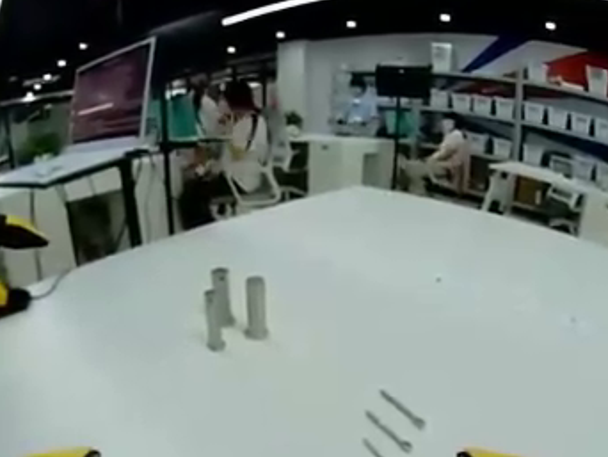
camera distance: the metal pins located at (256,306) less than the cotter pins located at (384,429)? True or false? False.
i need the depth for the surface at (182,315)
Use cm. 42.4 cm.
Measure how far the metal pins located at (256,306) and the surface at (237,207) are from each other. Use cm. 219.5 cm.
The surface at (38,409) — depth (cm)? 24.3 cm.
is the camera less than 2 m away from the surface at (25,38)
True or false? False.
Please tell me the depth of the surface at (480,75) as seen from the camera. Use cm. 478.2 cm.
